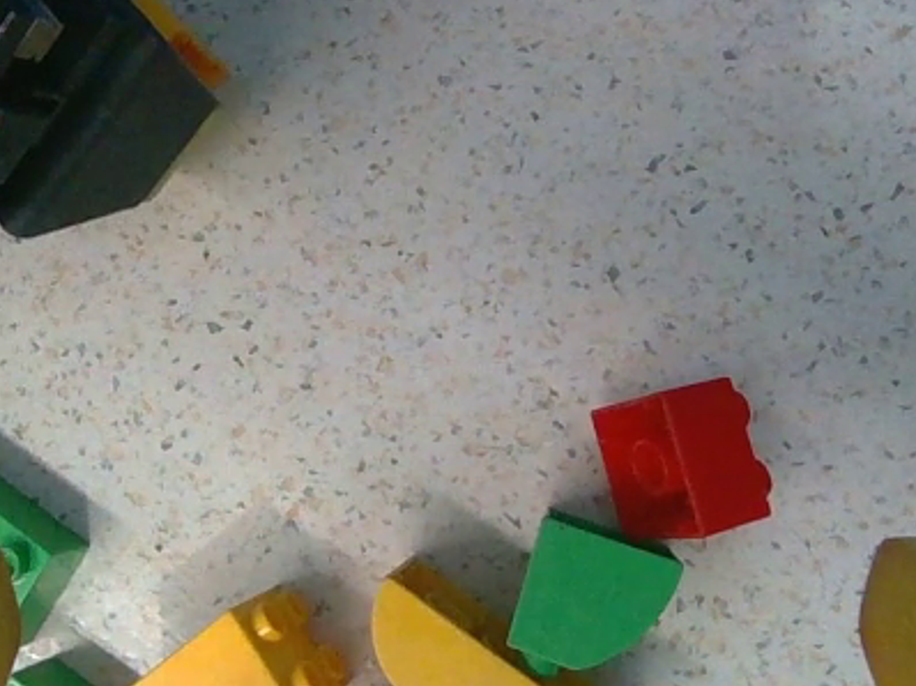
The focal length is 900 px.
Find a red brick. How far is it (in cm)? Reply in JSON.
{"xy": [687, 459], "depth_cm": 19.1}
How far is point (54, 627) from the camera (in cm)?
24.4
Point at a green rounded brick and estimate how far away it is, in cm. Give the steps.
Location: (585, 590)
Edges: (571, 670), (617, 533)
Size in pixels = √((617 - 571)² + (670 - 533)²) = 145 px
True size ≈ 3.1 cm
Depth = focal length · true size / size in pixels = 900 · 3.1 / 145 = 19.2 cm
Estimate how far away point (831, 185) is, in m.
0.23
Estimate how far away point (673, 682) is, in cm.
21.6
